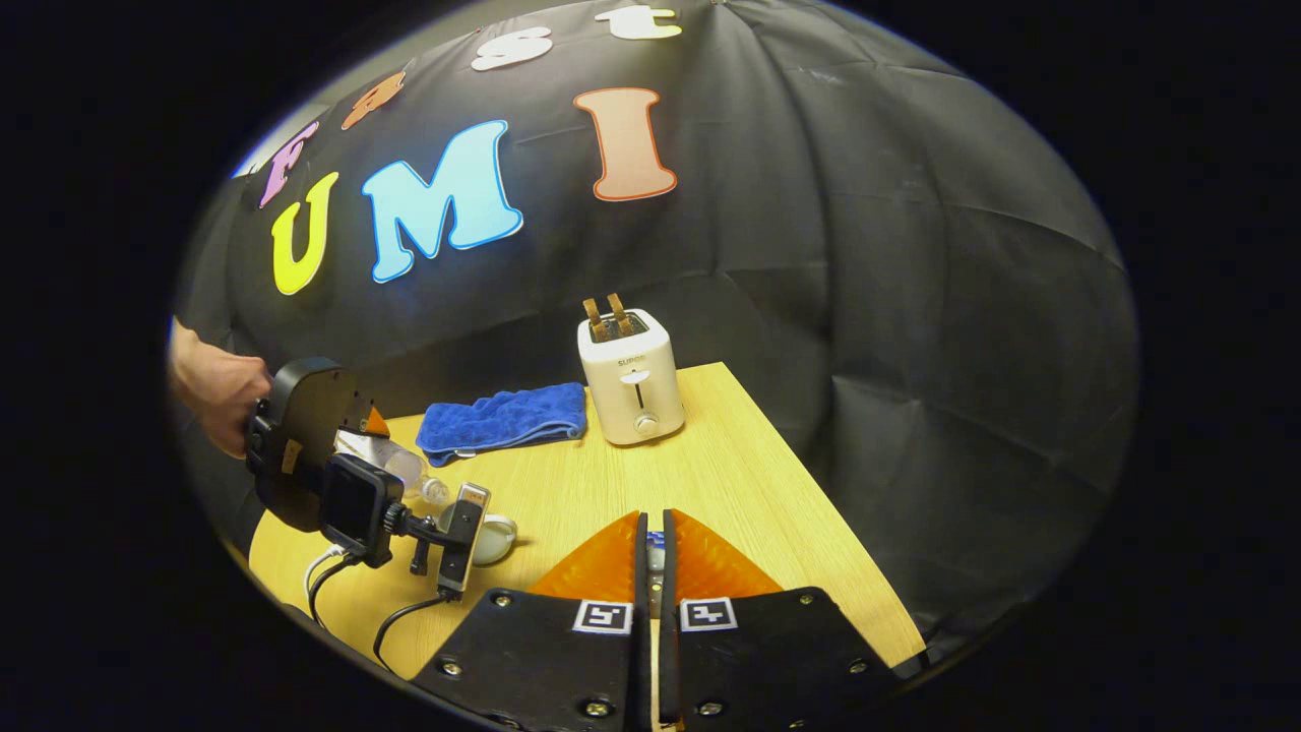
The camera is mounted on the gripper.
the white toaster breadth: 11 centimeters
